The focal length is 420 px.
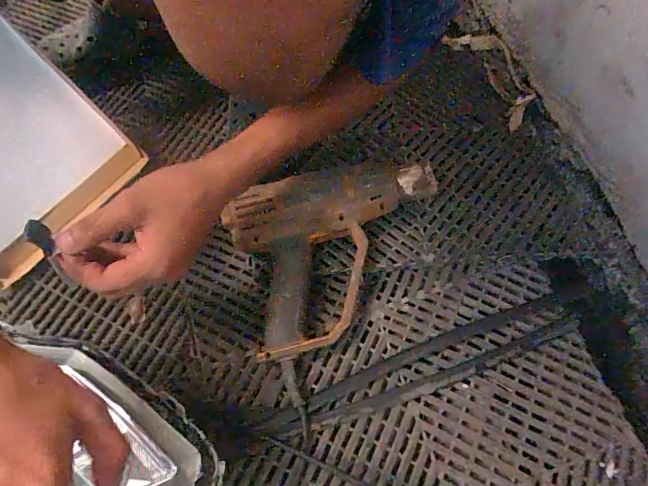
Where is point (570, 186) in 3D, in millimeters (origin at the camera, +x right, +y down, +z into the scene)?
(305, -70, 518)

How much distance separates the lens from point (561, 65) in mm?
507

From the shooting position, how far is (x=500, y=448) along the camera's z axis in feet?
1.312

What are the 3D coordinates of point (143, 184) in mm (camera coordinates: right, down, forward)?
(-135, -44, 314)

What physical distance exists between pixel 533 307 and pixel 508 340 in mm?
46

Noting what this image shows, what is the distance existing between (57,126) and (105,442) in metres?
0.411

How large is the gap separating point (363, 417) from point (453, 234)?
8.79 inches

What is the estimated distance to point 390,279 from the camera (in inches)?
18.77

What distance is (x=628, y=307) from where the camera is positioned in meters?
0.490

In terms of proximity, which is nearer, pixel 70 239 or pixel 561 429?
pixel 70 239

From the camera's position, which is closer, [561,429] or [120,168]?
[561,429]

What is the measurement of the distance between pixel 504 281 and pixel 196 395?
355 mm

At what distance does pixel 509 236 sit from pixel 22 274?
1.874 feet

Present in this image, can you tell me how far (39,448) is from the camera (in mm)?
224

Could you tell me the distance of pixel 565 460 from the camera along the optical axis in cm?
39.2

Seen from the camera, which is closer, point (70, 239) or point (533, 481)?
point (70, 239)

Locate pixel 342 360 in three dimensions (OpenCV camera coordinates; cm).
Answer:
(2.0, 12.5, 44.5)

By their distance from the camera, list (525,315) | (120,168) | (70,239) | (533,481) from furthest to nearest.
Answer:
(120,168)
(525,315)
(533,481)
(70,239)

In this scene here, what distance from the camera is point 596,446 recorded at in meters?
0.399

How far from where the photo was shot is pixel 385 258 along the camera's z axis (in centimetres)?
47.3

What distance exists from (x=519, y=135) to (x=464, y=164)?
9.2cm

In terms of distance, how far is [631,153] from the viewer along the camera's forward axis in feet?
1.384

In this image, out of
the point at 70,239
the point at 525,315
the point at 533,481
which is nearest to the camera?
the point at 70,239
